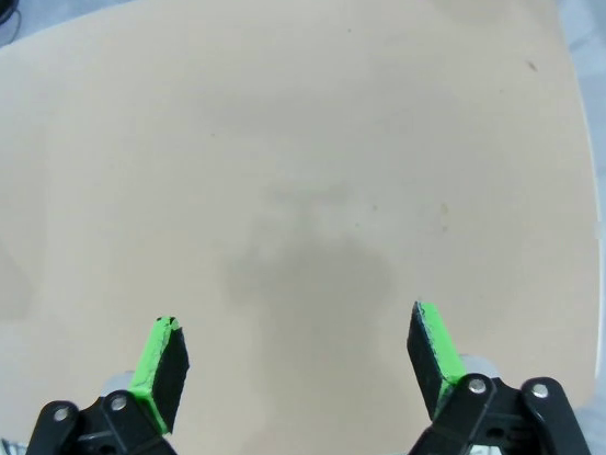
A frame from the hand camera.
[request] What's the 3D distance the surface at <100, 81> to the surface at <441, 389>, in cm?
[reply] Looks like 51.9 centimeters.
[request] Which one is closer up, the surface at <94, 3> or the surface at <73, 279>?
[reply] The surface at <73, 279>, by the look of it.
[request] Is distance camera to the surface at <332, 291> smaller than 100 centimeters? Answer yes or no.
[reply] yes
[request] Straight-line distance, the surface at <597, 348> to the surface at <332, 291>, in cm?
[reply] Around 39.1 centimeters.
[request] Range to the surface at <587, 279>, in cm?
[reply] 42.7 centimeters.
[request] How far off is the surface at <597, 348> from whoever took this picture, in cm?
[reply] About 42.7 centimeters from the camera.
[request] Which lies at the greater depth: the surface at <100, 81> or the surface at <441, 389>?
[reply] The surface at <100, 81> is deeper.
